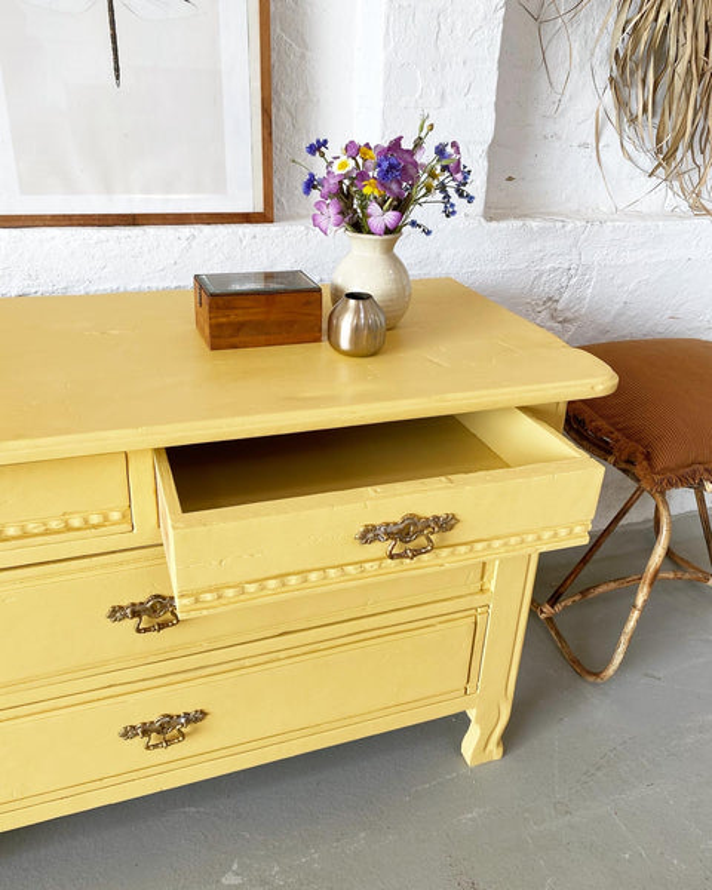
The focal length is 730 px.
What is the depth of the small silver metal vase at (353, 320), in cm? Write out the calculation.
Edge pixels: (356, 291), (356, 357)
Physical size ≈ 10.7 cm
Apparent size = 357 - 291 = 66 px
Depth = focal length · physical size / apparent size = 730 · 10.7 / 66 = 118.3 cm
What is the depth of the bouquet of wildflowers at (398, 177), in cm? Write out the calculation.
Edge pixels: (302, 182), (471, 180)
Physical size ≈ 28.5 cm
Apparent size = √((471 - 302)² + (182 - 180)²) = 169 px
Depth = focal length · physical size / apparent size = 730 · 28.5 / 169 = 123.1 cm
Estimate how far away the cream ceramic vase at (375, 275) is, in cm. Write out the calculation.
Edge pixels: (387, 235), (388, 329)
Physical size ≈ 16.5 cm
Apparent size = √((388 - 387)² + (329 - 235)²) = 94 px
Depth = focal length · physical size / apparent size = 730 · 16.5 / 94 = 128.1 cm
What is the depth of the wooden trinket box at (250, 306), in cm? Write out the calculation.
Edge pixels: (194, 314), (323, 306)
Physical size ≈ 21.5 cm
Apparent size = √((323 - 194)² + (314 - 306)²) = 129 px
Depth = focal length · physical size / apparent size = 730 · 21.5 / 129 = 121.7 cm
